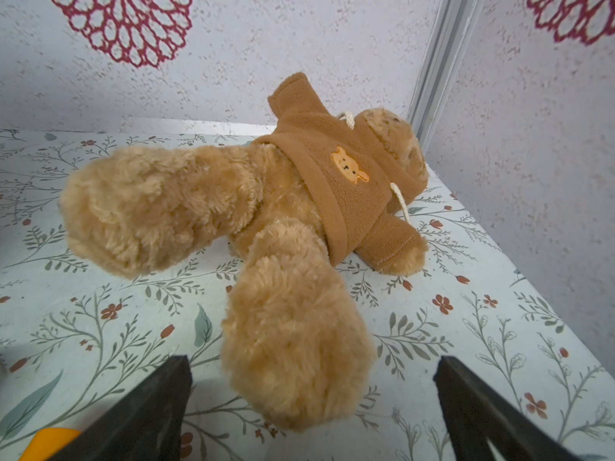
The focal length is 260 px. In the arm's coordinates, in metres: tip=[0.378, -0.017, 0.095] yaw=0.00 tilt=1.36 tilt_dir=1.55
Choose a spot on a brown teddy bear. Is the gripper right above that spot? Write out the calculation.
Brown teddy bear: at (267, 207)
Going straight down, the gripper lands at: (315, 373)
Gap right in the image ≈ -0.034 m
Gap up in the image ≈ 0.113 m
Image right, in the arm's axes = (cos(yaw), sin(yaw)) = (cos(0.00), sin(0.00)) = (1.000, 0.000)
Image up, in the arm's axes = (-sin(yaw), cos(yaw)) = (0.000, 1.000)
Move = gap right · image right + gap up · image up = -0.034 · (1.000, 0.000) + 0.113 · (0.000, 1.000) = (-0.034, 0.113) m
New position = tip + move = (0.378, -0.017) + (-0.034, 0.113) = (0.344, 0.096) m
Distance to move = √((-0.034)² + 0.113²) = 0.118 m
Lined up (within 0.02 m)? 0.118 ≥ 0.02, so no
